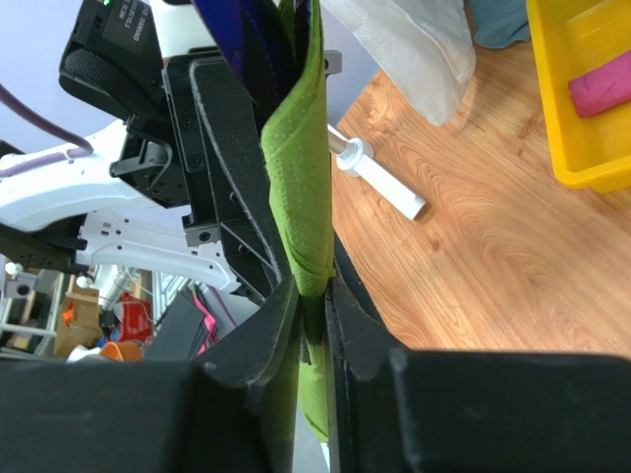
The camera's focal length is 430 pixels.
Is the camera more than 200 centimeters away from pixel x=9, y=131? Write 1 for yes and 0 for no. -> 0
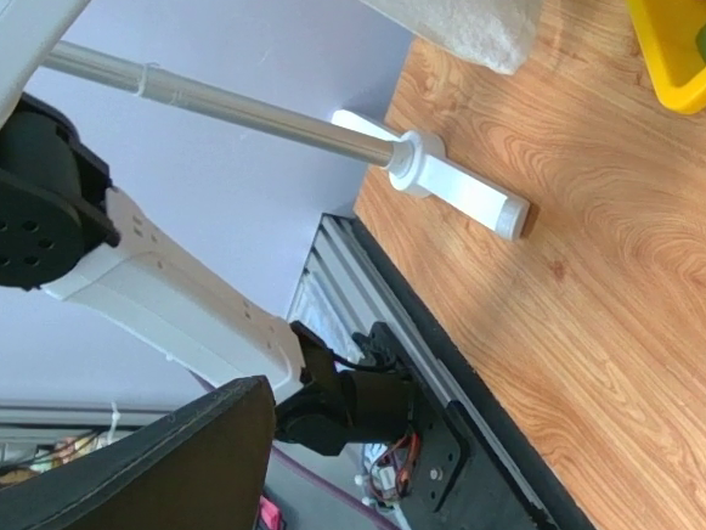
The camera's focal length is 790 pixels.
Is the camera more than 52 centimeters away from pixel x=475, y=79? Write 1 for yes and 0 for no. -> 1
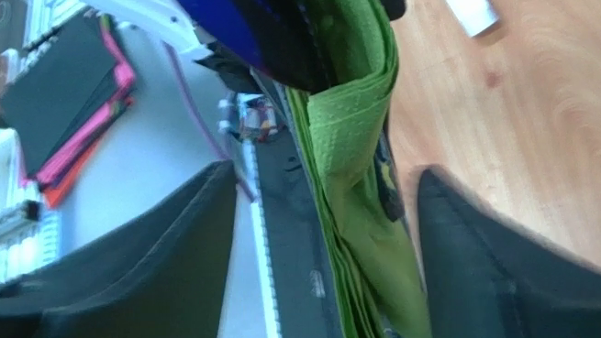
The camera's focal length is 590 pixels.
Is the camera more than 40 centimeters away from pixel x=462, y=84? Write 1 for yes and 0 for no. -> 1
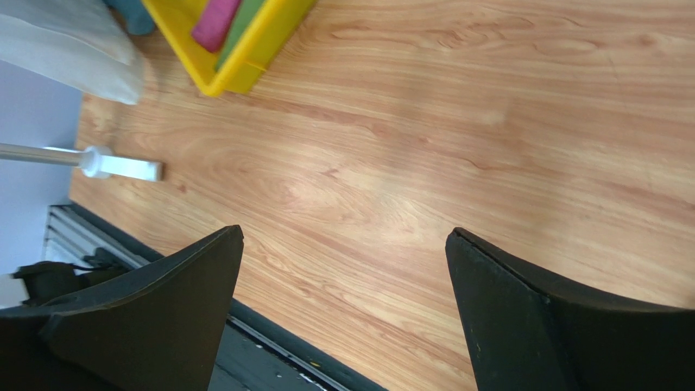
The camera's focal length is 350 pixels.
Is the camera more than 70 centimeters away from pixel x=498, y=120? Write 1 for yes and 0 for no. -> 0
